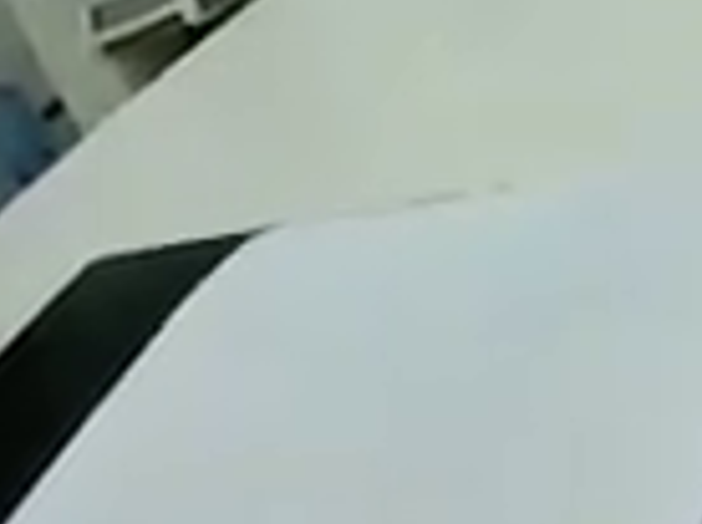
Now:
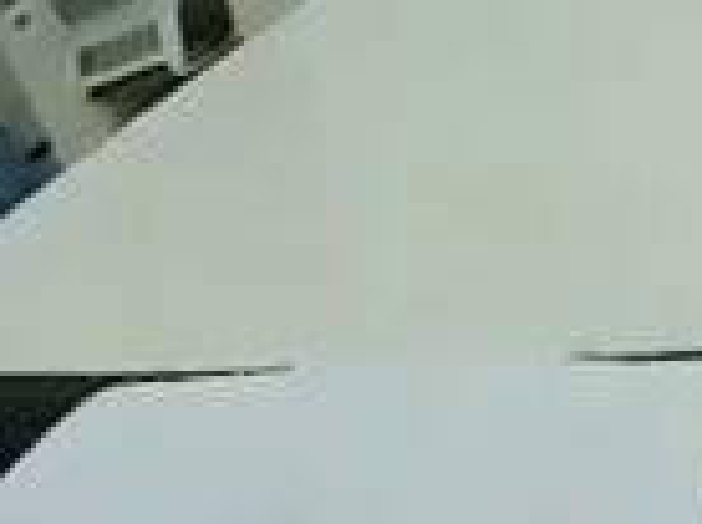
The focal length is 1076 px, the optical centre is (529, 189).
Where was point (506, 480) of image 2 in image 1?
[633, 243]
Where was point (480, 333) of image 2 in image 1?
[583, 158]
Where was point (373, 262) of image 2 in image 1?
[472, 122]
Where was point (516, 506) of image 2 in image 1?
[646, 257]
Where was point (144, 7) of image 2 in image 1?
out of view
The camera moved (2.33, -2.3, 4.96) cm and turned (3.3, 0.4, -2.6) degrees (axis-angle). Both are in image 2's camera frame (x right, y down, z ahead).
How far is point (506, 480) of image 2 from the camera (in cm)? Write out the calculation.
Match in image 1: (633, 243)
Lens distortion: too large to triangulate
Estimated depth: about 17.3 cm
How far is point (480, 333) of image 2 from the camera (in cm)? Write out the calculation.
Match in image 1: (583, 158)
Lens distortion: small
With the camera's turn undone = (583, 158) rotated by (-3.3, -0.4, 2.6) degrees = (575, 222)
Parallax in y = 222 - 333 = -111 px
Pixels from centre = 222 - 189 = 33 px
Depth = (focal length * move down - pixels from centre * move ahead) / parallax = (1076 * (-2.3) - 33 * 4.96) / (-111) = (-2474.8 - 163.68) / (-111) = -2638.48 / (-111) = 23.8 cm
